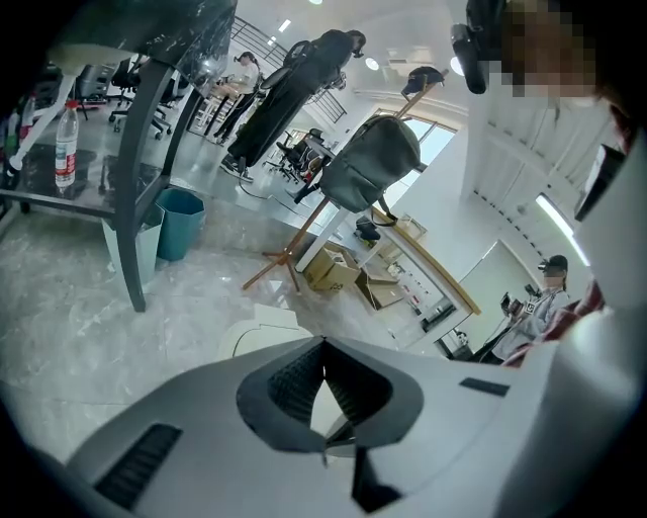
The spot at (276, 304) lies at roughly 2.9 feet from the camera.
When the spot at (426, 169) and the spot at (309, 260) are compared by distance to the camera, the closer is the spot at (309, 260).
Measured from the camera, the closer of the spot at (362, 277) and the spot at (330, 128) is the spot at (362, 277).
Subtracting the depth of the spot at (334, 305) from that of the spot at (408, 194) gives 7.2 feet.
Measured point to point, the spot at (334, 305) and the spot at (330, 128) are 22.5 feet apart.
